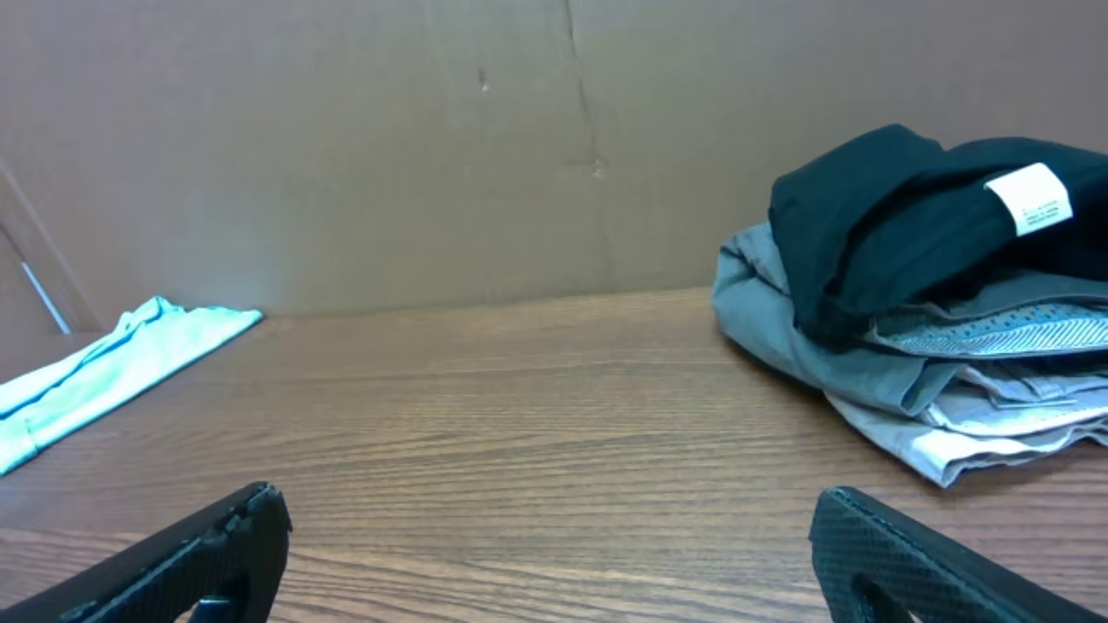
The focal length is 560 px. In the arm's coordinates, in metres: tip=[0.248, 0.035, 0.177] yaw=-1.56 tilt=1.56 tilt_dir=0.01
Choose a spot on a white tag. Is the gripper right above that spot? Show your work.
White tag: pixel (1029, 189)
Going straight down, the gripper lands: below the picture
Gap right in the picture ≈ 0.241 m
Gap up in the picture ≈ 0.213 m
Picture right, in the arm's axes = (cos(yaw), sin(yaw)) = (cos(-1.56), sin(-1.56)) = (0.011, -1.000)
Picture up, in the arm's axes = (-sin(yaw), cos(yaw)) = (1.000, 0.011)
Move = gap right · picture right + gap up · picture up = 0.241 · (0.011, -1.000) + 0.213 · (1.000, 0.011) = (0.216, -0.239) m
Goal = tip + move = (0.248, 0.035) + (0.216, -0.239) = (0.464, -0.204) m
Distance to move = √(0.216² + (-0.239)²) = 0.322 m
Lined up (within 0.02 m)? 0.322 ≥ 0.02, so no
